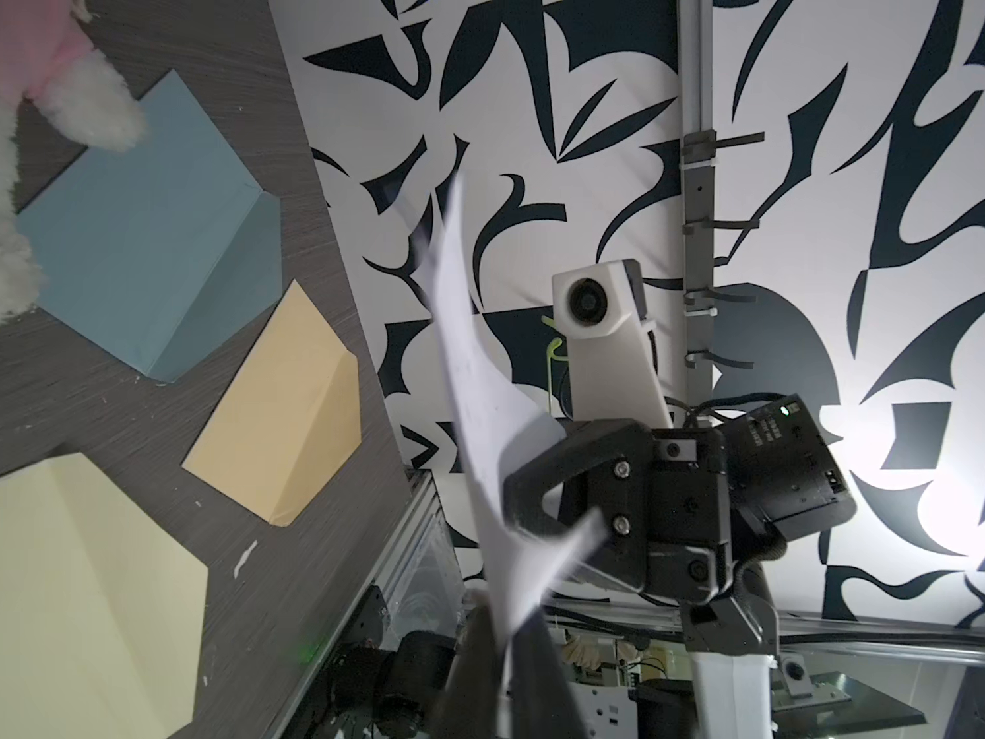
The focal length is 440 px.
Query: Calculate the tool-frame translation, excluding approach, that aligns the gripper with the blue envelope. (in centimeters)
Result: Left: 27.3 cm, up: 3.1 cm.
Query: How far to the side of the end effector does the paper near [28, 595] lie, in centimeters?
Result: Left: 28.3 cm.
Query: would 10 cm of forward travel leave the gripper short of the blue envelope
(Y/N)
Result: Y.
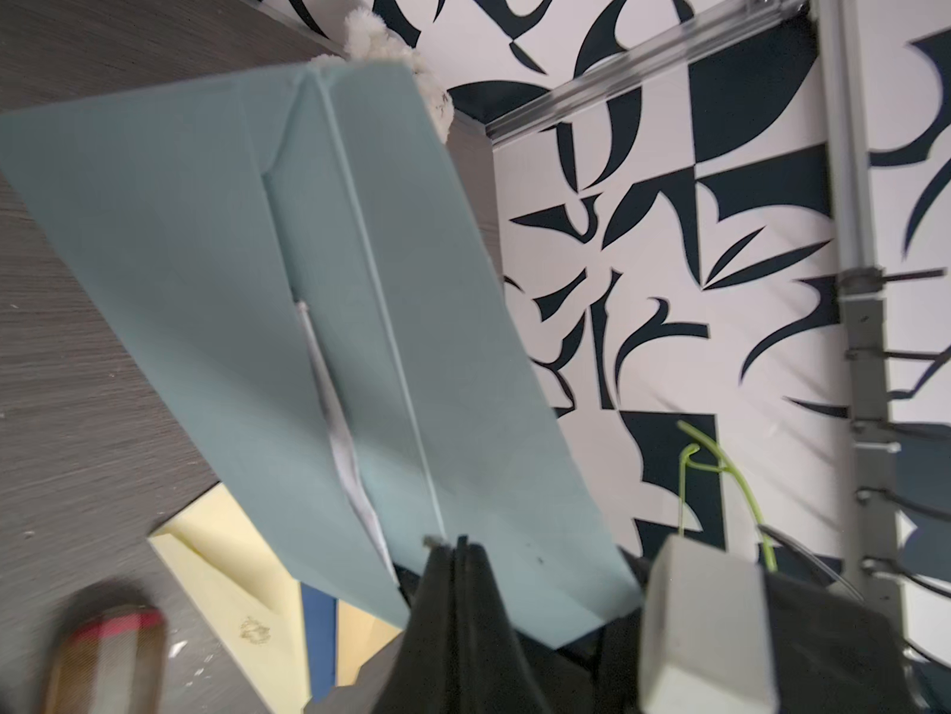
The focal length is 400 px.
Query: Calculate the tool-frame translation, excluding approach, that aligns the gripper with the envelope near [243, 591]. (in centimeters)
Result: Left: 16.4 cm, down: 21.8 cm.
Query: would 30 cm of forward travel leave the gripper short of the envelope near [243, 591]
(Y/N)
Result: N.
